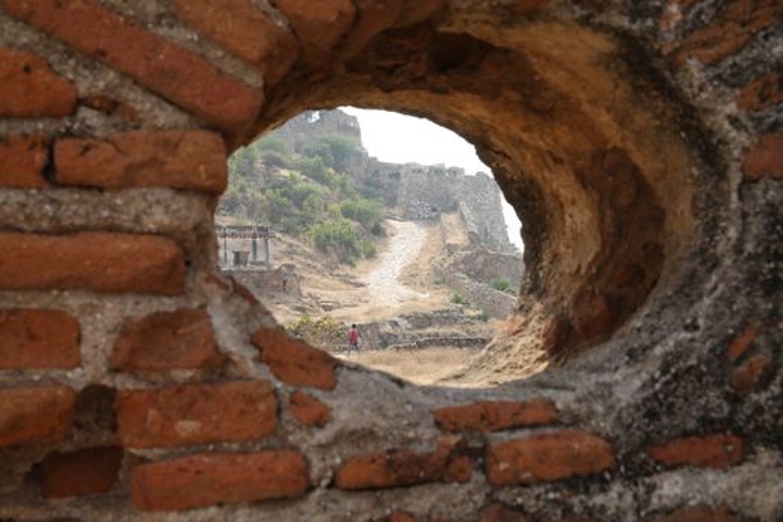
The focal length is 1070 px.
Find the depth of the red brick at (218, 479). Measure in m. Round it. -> 1.3
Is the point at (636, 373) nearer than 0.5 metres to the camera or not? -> No.
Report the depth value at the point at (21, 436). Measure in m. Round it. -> 1.3
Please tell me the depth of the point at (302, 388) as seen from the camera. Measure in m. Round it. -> 1.3
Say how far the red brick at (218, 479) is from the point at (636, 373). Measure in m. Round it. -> 0.5
